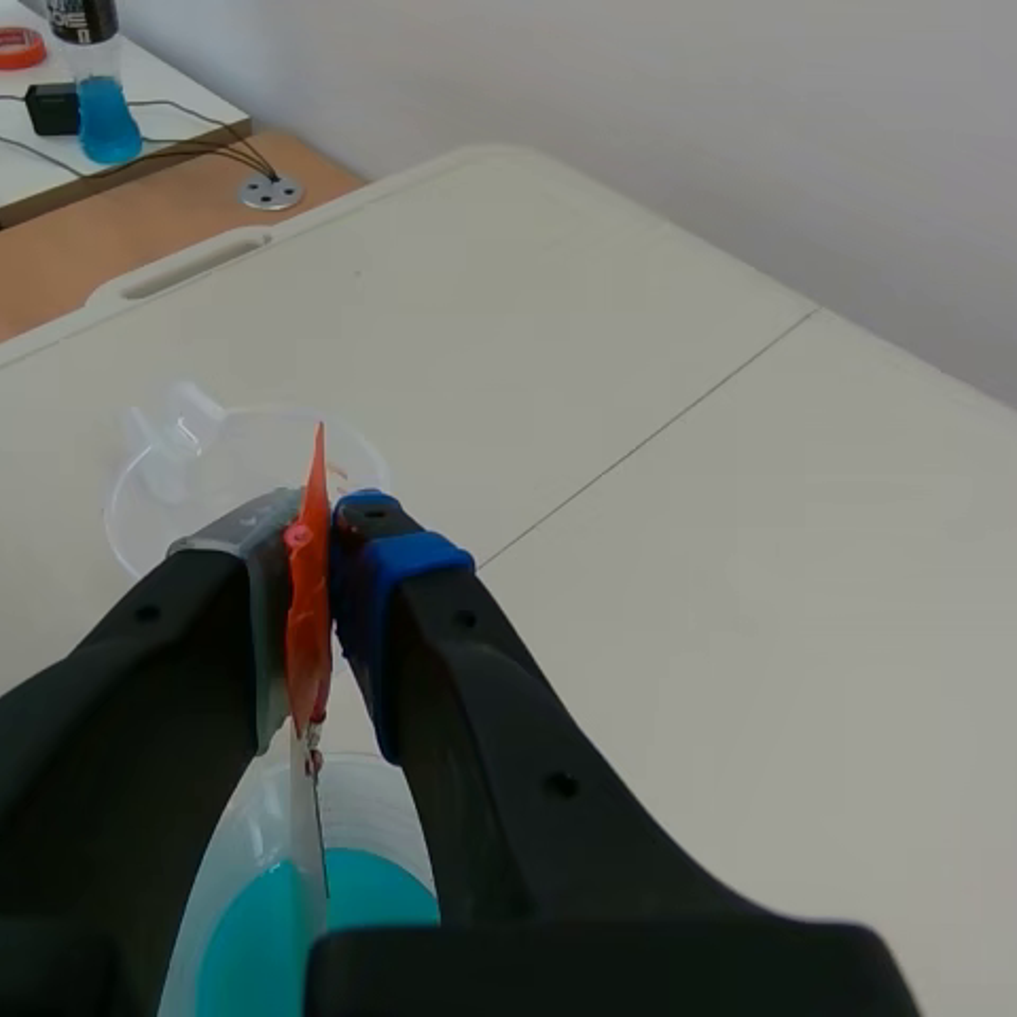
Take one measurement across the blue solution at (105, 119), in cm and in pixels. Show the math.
Physical size ≈ 5.9 cm
Edges: (78, 121), (131, 119)
Apparent size = √((131 − 78)² + (121 − 119)²) = 53 px
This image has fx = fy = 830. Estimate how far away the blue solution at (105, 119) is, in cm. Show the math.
Distance from the camera = focal length × physical size / apparent size = 830 × 5.9 / 53 = 92.4 cm
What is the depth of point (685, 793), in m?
0.317
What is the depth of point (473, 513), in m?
0.397
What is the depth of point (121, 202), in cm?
92.9
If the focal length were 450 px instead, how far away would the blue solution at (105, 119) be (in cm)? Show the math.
Distance from the camera = focal length × physical size / apparent size = 450 × 5.9 / 53 = 50.1 cm
